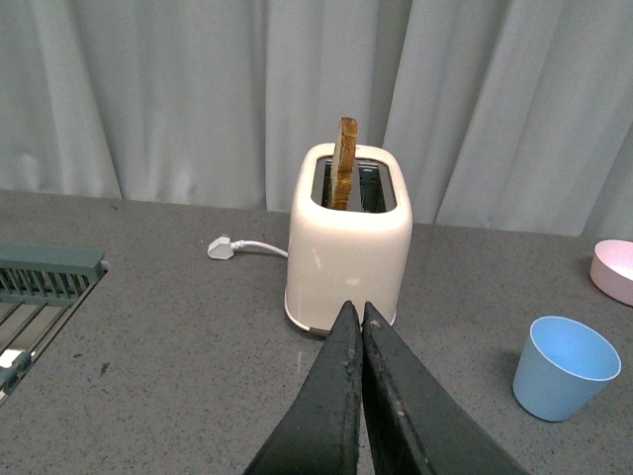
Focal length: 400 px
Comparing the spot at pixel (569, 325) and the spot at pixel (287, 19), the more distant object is the spot at pixel (287, 19).
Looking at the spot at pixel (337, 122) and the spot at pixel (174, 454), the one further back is the spot at pixel (337, 122).
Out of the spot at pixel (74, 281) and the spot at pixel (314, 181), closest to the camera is the spot at pixel (314, 181).
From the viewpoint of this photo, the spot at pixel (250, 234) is 65.4 cm away.
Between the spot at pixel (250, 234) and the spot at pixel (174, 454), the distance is 37.0 cm.
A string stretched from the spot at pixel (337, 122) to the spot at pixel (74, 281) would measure 45.8 cm.
